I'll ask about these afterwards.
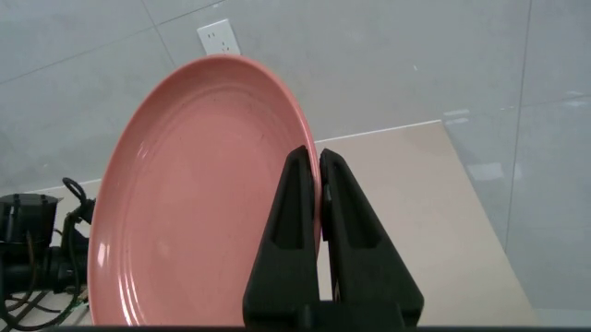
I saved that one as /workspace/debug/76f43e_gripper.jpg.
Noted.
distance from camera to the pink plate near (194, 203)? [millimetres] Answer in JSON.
{"value_mm": 166}
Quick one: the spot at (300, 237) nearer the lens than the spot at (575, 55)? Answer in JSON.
{"value": true}
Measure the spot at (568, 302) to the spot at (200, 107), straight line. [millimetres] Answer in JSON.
{"value_mm": 1379}
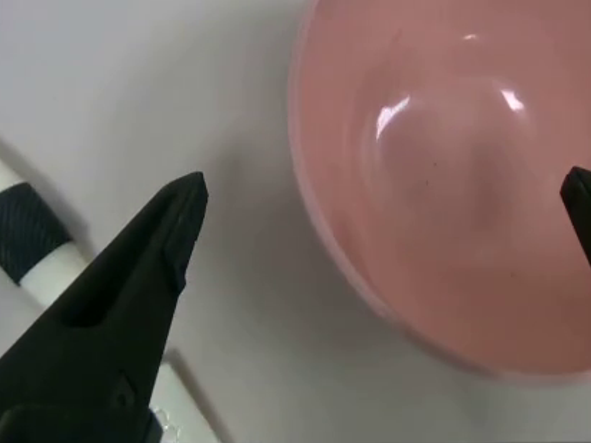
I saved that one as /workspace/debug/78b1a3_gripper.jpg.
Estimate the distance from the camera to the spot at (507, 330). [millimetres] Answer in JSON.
{"value_mm": 149}
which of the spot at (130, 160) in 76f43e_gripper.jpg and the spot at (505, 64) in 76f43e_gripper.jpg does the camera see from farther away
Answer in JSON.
{"value": "spot at (505, 64) in 76f43e_gripper.jpg"}
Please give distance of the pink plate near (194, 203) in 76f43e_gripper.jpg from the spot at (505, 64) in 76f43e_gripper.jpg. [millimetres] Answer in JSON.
{"value_mm": 713}
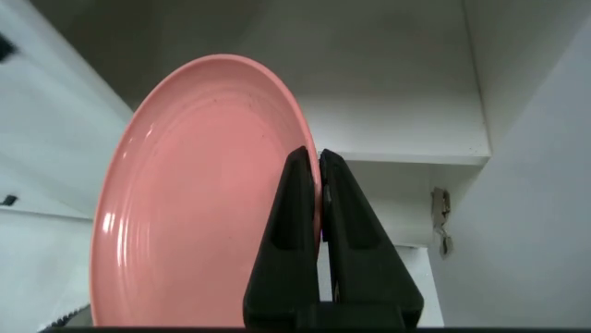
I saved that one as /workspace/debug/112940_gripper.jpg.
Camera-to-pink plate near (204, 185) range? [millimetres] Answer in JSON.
{"value_mm": 164}
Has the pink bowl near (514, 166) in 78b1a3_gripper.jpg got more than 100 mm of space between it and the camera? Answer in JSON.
{"value": true}
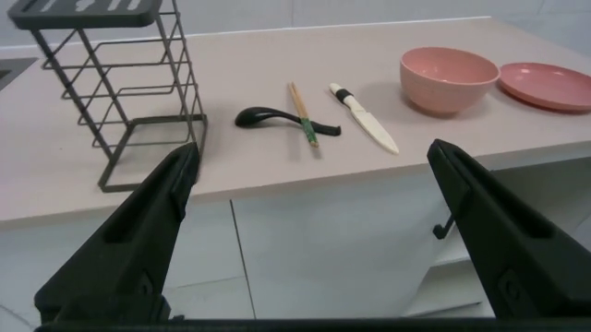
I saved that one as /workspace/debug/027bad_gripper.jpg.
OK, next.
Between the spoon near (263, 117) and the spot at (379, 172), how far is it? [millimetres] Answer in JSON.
{"value_mm": 191}
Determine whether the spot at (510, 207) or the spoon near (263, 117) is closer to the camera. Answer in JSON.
{"value": "spot at (510, 207)"}
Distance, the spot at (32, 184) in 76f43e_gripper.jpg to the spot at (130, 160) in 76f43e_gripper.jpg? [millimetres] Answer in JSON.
{"value_mm": 1364}
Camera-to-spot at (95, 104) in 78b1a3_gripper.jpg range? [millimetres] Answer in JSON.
{"value_mm": 200}
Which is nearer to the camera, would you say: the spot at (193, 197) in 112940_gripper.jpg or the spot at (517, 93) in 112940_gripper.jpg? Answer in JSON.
{"value": "spot at (193, 197) in 112940_gripper.jpg"}
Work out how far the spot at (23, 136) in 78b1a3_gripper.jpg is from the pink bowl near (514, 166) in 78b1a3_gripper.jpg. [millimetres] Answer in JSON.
{"value_mm": 202}
